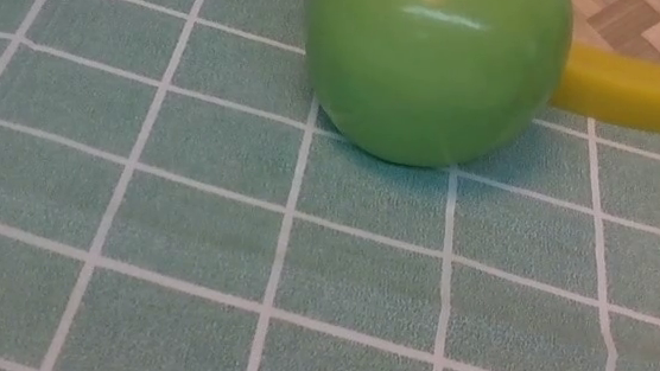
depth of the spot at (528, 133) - 37 cm
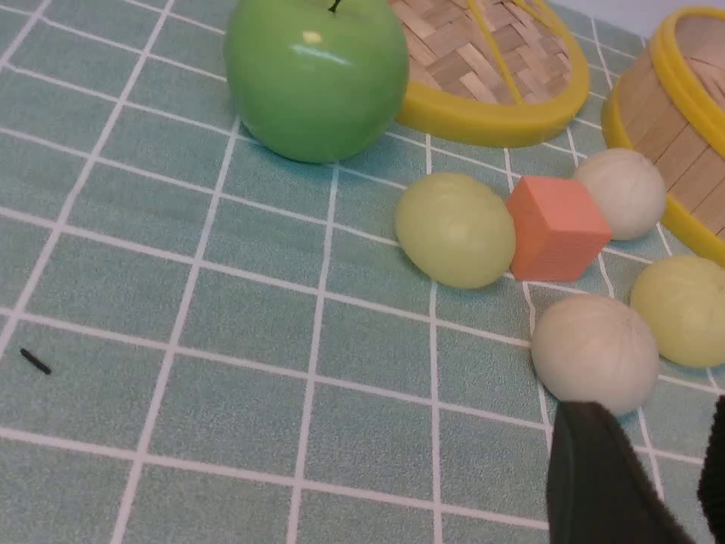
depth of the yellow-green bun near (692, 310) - 30 cm
